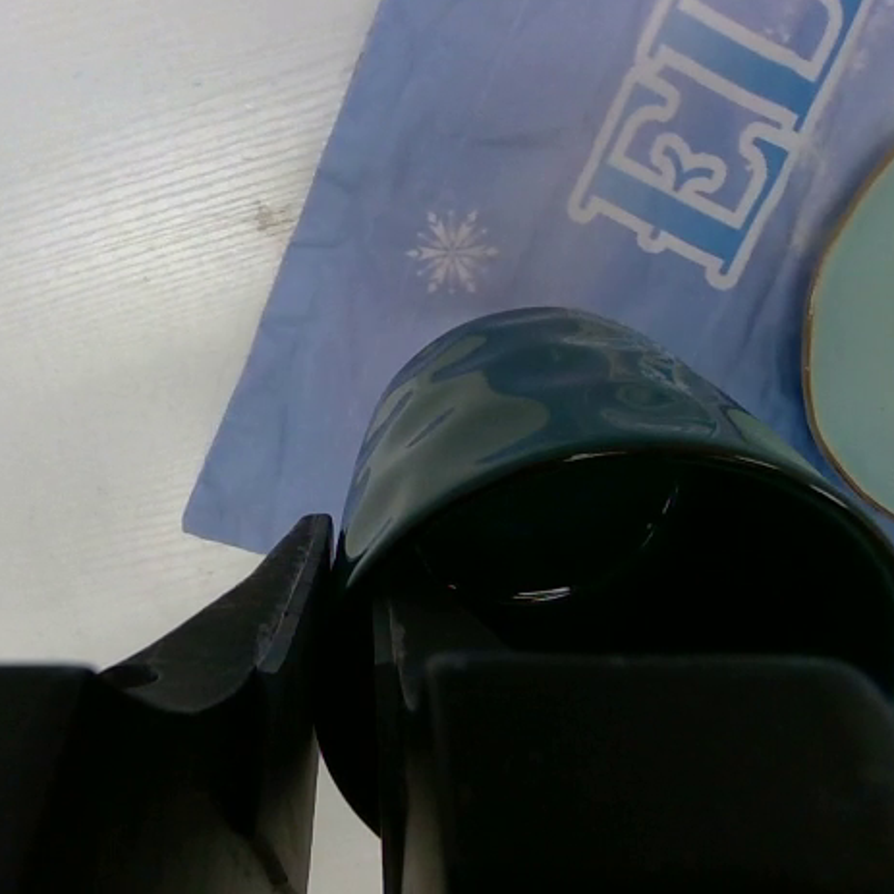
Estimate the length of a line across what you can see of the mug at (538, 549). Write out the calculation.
Real span ≈ 7.5 cm
Endpoints: (337, 589), (837, 490)
Apparent span = √((837 - 337)² + (589 - 490)²) = 510 px
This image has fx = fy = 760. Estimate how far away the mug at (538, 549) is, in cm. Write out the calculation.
Distance from the camera = focal length · real span / apparent span = 760 · 7.5 / 510 = 11.2 cm
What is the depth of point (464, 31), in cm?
27.8
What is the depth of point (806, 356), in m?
0.305
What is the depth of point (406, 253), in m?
0.303
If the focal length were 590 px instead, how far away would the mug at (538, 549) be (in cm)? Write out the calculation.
Distance from the camera = focal length · real span / apparent span = 590 · 7.5 / 510 = 8.7 cm
